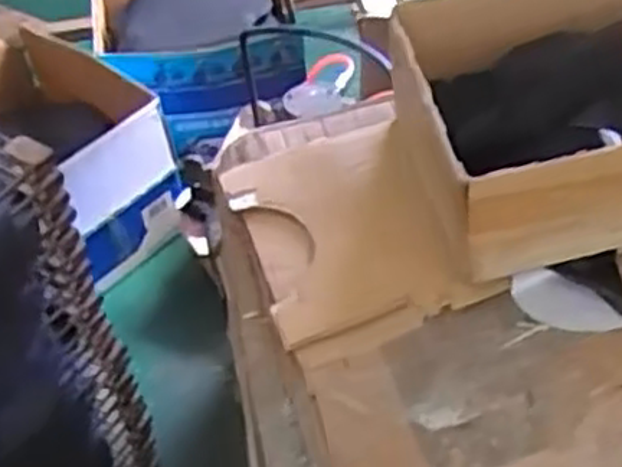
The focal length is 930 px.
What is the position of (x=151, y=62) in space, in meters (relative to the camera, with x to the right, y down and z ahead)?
(-0.323, -0.352, 1.977)

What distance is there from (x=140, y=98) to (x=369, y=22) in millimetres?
527

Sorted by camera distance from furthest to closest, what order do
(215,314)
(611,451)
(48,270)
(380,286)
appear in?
(215,314), (48,270), (380,286), (611,451)

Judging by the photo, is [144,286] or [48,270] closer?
[48,270]

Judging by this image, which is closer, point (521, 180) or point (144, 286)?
point (521, 180)

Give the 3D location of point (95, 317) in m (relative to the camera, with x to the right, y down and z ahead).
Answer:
(-0.232, 0.092, 1.057)

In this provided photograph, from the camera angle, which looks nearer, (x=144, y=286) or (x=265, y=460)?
(x=265, y=460)

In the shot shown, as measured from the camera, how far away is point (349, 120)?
3.617 feet

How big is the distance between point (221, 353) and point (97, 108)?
63.5 centimetres

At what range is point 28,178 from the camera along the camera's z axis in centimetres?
91.0

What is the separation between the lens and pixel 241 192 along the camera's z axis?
997 millimetres

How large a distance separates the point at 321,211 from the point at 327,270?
67mm

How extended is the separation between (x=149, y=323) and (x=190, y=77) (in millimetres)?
527

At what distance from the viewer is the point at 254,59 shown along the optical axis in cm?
209.4

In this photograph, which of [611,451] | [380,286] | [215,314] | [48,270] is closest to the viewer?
[611,451]

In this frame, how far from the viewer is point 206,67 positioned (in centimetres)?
199.7

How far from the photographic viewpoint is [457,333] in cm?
85.9

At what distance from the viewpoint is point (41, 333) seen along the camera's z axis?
102.9cm

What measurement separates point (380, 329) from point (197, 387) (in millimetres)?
1034

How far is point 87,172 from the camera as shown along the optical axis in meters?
1.758

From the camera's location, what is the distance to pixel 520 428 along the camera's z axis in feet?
2.627

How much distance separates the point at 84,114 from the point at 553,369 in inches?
64.20

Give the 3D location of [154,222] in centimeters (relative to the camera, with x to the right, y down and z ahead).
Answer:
(-32.3, -2.3, 201.7)
